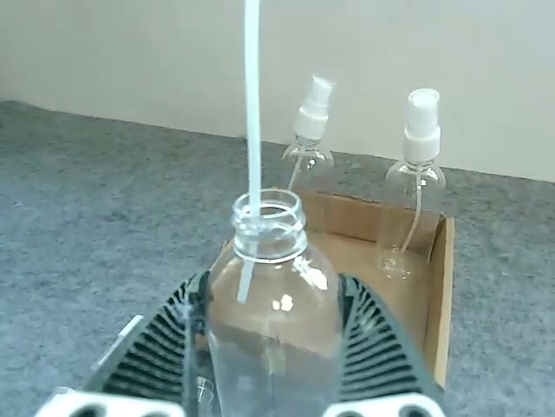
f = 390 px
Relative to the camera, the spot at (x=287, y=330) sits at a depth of 0.105 m.
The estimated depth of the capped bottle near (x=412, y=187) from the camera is 0.265 m.
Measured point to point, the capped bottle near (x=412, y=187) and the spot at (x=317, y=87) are 0.093 m apart.
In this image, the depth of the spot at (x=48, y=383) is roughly 0.245 m.
